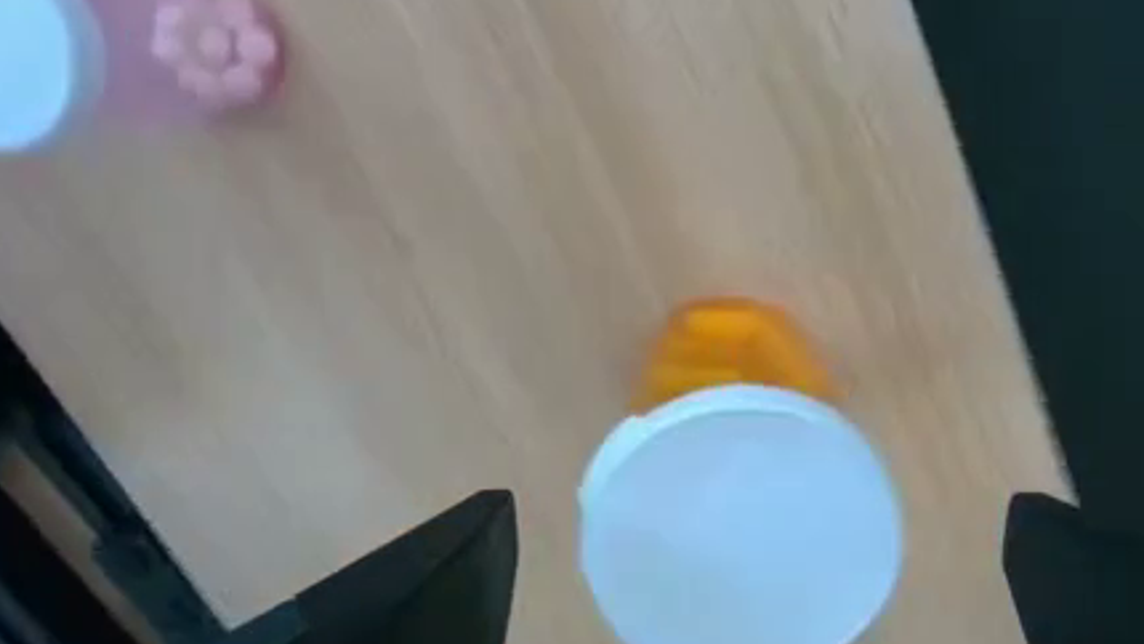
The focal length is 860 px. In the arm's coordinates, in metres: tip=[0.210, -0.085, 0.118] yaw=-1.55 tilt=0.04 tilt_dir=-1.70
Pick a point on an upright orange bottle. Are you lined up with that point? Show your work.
Upright orange bottle: pixel (740, 509)
Going straight down, the gripper lands at: (765, 527)
Offset right in the picture ≈ -0.003 m
Offset up in the picture ≈ 0.003 m
Picture right, in the arm's axes = (cos(yaw), sin(yaw)) = (cos(-1.55), sin(-1.55)) = (0.021, -1.000)
Picture up, in the arm's axes = (-sin(yaw), cos(yaw)) = (1.000, 0.021)
Move = offset right × picture right + offset up × picture up = -0.003 × (0.021, -1.000) + 0.003 × (1.000, 0.021) = (0.003, 0.003) m
Goal = tip + move = (0.210, -0.085) + (0.003, 0.003) = (0.213, -0.082) m
Length of the move = √(0.003² + 0.003²) = 0.004 m
Lined up (within 0.02 m)? 0.004 < 0.02, so yes
